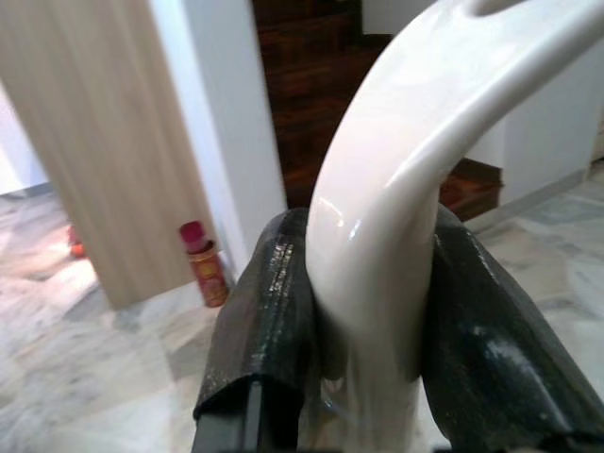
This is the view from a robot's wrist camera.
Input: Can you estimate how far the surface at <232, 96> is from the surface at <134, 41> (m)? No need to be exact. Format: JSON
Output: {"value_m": 0.45}
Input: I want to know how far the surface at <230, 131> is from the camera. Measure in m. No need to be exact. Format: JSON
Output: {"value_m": 0.90}
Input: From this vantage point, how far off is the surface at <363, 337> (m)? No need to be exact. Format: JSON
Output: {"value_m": 0.06}
